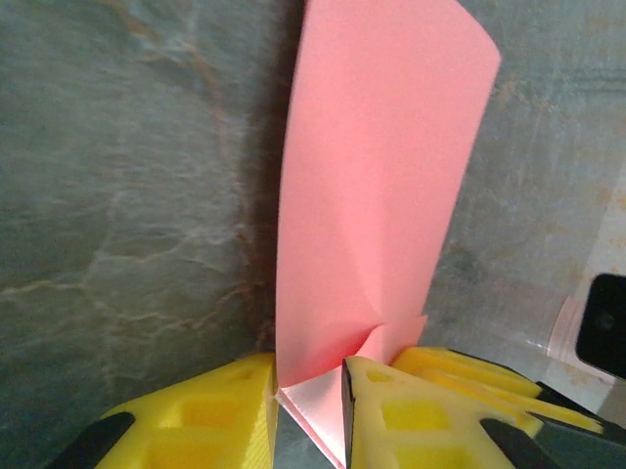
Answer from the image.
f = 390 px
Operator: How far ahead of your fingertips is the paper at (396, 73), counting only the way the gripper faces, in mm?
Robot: 41 mm.
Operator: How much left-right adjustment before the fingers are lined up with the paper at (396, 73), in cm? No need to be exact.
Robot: Close to 2 cm to the right.
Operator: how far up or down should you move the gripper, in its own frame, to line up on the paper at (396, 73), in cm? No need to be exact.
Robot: It's 7 cm up.
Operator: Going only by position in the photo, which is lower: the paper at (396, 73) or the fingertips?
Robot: The fingertips are lower in the photo.
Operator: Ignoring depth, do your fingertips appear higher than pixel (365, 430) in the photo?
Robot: Yes.
